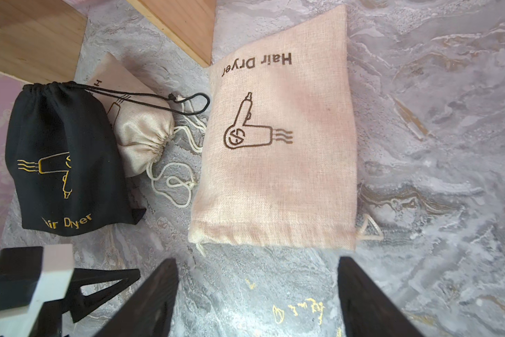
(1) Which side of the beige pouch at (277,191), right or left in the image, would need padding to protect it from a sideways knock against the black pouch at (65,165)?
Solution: Left.
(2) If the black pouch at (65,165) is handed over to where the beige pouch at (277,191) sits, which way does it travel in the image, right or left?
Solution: Right.
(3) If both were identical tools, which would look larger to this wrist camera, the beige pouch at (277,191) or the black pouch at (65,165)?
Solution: The beige pouch.
